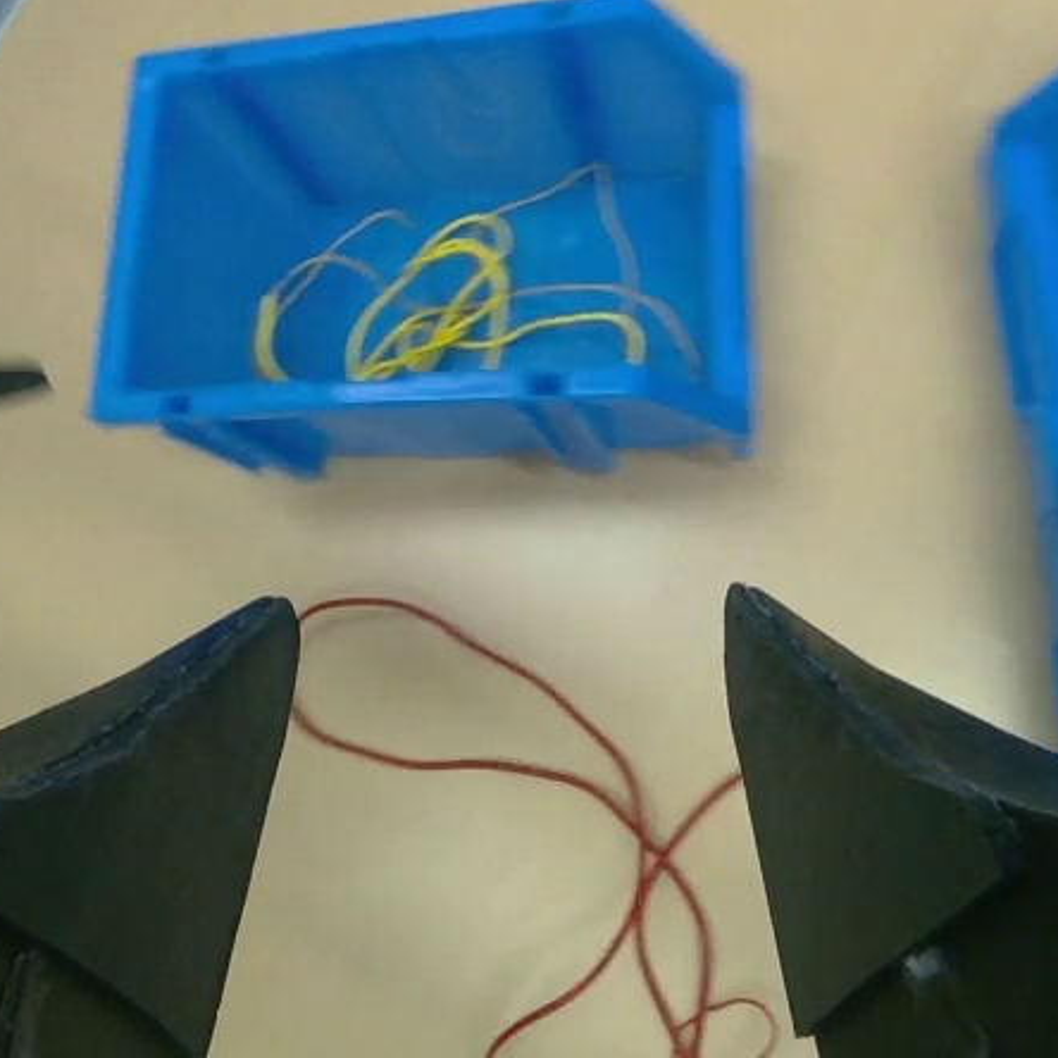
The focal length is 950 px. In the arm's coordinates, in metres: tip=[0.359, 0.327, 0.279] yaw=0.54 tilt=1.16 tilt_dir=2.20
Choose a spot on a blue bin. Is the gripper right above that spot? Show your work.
Blue bin: at (437, 117)
Spot straight below the gripper: (653, 705)
Error right in the picture ~ -0.070 m
Error up in the picture ~ 0.230 m
Picture right, in the arm's axes = (cos(yaw), sin(yaw)) = (cos(0.54), sin(0.54)) = (0.858, 0.514)
Picture up, in the arm's axes = (-sin(yaw), cos(yaw)) = (-0.514, 0.858)
Move = error right * picture right + error up * picture up = -0.070 * (0.858, 0.514) + 0.230 * (-0.514, 0.858) = (-0.178, 0.161) m
Target = tip + move = (0.359, 0.327) + (-0.178, 0.161) = (0.181, 0.488) m
Length of the move = sqrt((-0.178)**2 + 0.161**2) = 0.240 m
Lined up (within 0.02 m)? 0.240 >= 0.02, so no
